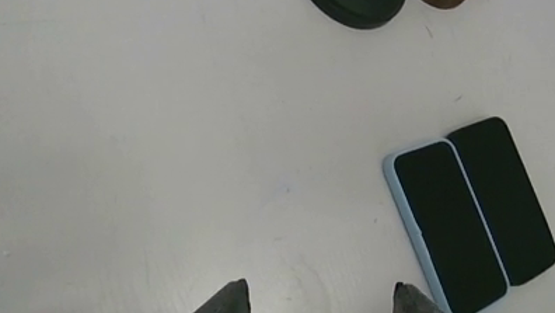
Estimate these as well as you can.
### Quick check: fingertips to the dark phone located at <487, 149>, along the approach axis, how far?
11.6 inches

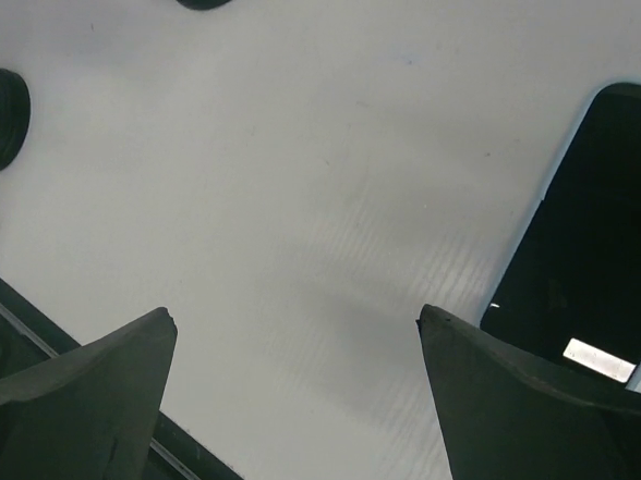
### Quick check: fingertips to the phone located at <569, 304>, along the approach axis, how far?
1.4 inches

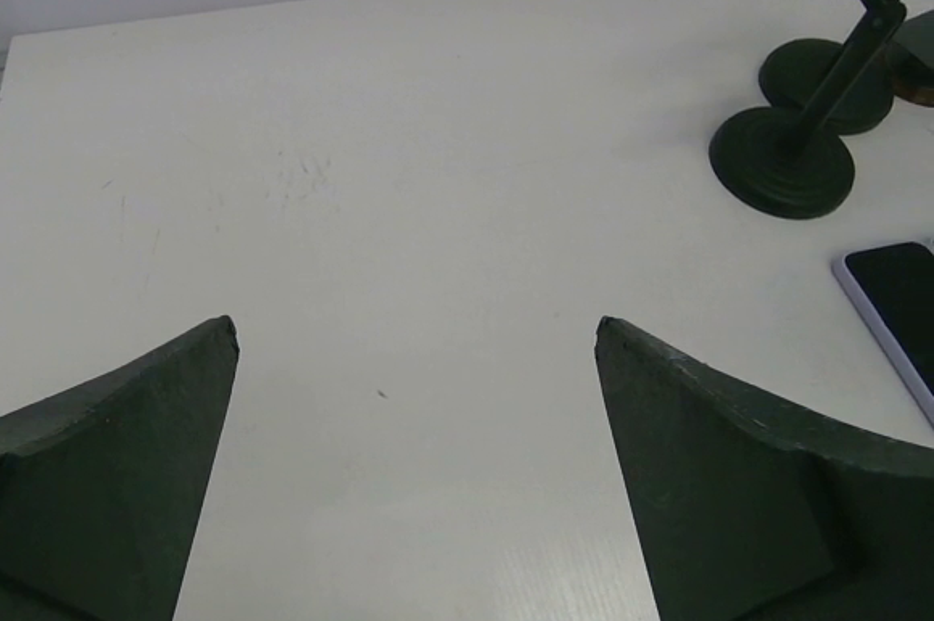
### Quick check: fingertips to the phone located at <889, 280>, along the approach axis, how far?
7.5 inches

